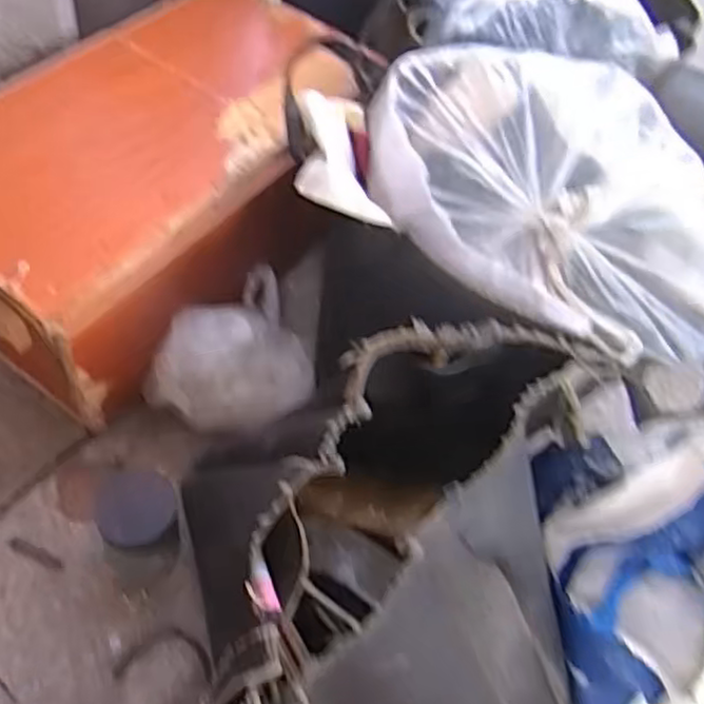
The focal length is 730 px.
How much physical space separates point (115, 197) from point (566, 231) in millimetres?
364

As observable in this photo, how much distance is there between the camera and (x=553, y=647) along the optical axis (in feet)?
1.81

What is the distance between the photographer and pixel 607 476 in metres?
0.55

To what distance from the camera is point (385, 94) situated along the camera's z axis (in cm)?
57.6

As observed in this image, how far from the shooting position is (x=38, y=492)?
2.124 feet

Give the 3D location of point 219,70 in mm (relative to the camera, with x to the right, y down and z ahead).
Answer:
(-133, -283, 714)

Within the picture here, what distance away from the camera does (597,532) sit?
545 millimetres

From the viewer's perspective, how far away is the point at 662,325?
0.54 metres

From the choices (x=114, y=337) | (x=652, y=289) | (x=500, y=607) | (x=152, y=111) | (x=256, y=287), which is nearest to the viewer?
(x=500, y=607)

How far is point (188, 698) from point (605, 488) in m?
0.36

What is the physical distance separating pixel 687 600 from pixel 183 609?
384 millimetres

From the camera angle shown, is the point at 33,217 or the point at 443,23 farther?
the point at 443,23

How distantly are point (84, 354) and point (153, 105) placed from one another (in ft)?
0.86

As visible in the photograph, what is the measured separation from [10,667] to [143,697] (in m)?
0.11

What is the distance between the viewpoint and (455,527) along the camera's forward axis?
453 mm

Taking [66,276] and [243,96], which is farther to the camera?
[243,96]

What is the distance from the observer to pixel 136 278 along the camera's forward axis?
57.0cm

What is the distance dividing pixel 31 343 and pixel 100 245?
9.9 centimetres

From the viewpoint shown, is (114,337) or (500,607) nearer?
(500,607)

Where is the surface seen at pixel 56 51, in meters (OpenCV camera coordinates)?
(-0.296, -0.302, 0.702)

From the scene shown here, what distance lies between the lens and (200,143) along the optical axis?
0.66 metres

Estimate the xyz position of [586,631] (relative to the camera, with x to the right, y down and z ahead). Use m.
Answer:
(0.162, 0.193, 0.531)

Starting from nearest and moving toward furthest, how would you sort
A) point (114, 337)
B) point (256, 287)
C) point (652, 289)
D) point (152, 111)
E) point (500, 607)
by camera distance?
point (500, 607)
point (652, 289)
point (114, 337)
point (152, 111)
point (256, 287)
